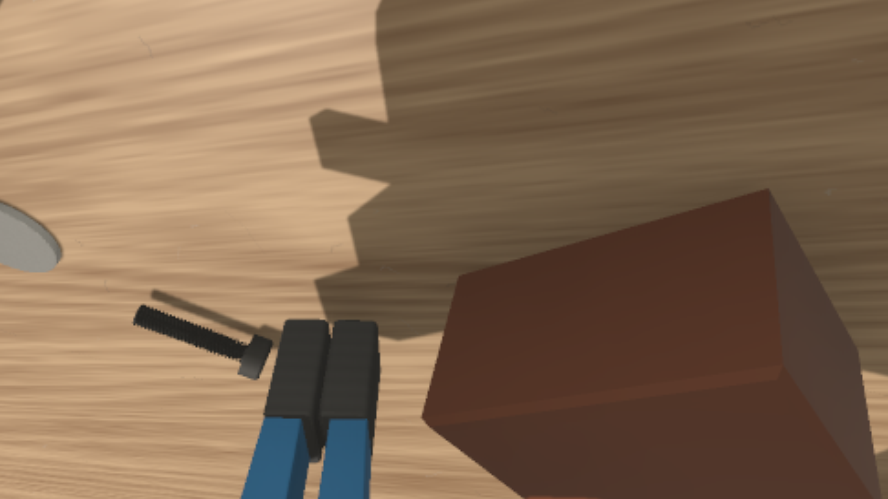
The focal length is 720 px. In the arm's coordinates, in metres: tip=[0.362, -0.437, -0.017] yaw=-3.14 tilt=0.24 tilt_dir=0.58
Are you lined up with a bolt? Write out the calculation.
Bolt: pixel (209, 340)
Going straight down, the gripper lands at: (346, 315)
Offset right in the image ≈ -0.031 m
Offset up in the image ≈ -0.013 m
Image right, in the arm's axes = (cos(yaw), sin(yaw)) = (cos(-3.14), sin(-3.14)) = (-1.000, -0.002)
Image up, in the arm's axes = (-sin(yaw), cos(yaw)) = (0.002, -1.000)
Move = offset right * image right + offset up * image up = -0.031 * (-1.000, -0.002) + (-0.013) * (0.002, -1.000) = (0.031, 0.013) m
Goal = tip + move = (0.362, -0.437) + (0.031, 0.013) = (0.393, -0.424) m
Distance to move = sqrt(0.031^2 + 0.013^2) = 0.034 m
Lined up (within 0.02 m)? 0.034 >= 0.02, so no
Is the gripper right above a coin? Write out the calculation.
Coin: pixel (4, 234)
Going straight down, the gripper lands at: (346, 315)
Offset right in the image ≈ -0.072 m
Offset up in the image ≈ 0.008 m
Image right, in the arm's axes = (cos(yaw), sin(yaw)) = (cos(-3.14), sin(-3.14)) = (-1.000, -0.002)
Image up, in the arm's axes = (-sin(yaw), cos(yaw)) = (0.002, -1.000)
Move = offset right * image right + offset up * image up = -0.072 * (-1.000, -0.002) + 0.008 * (0.002, -1.000) = (0.072, -0.008) m
Goal = tip + move = (0.362, -0.437) + (0.072, -0.008) = (0.434, -0.445) m
Distance to move = sqrt(0.072^2 + (-0.008)^2) = 0.072 m
Lined up (within 0.02 m)? 0.072 >= 0.02, so no
